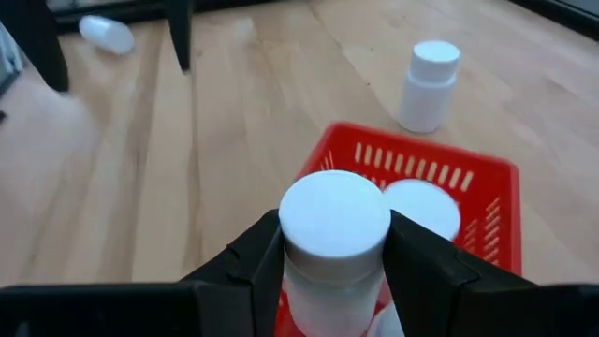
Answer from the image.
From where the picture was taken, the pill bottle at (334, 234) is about nine centimetres away.
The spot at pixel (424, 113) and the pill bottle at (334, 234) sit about twenty-one centimetres from each other.
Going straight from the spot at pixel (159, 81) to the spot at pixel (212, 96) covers nine centimetres.
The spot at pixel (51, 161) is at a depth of twenty-eight centimetres.
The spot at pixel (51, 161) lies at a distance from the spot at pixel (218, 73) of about twenty centimetres.
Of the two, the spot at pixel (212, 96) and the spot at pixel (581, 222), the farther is the spot at pixel (212, 96).
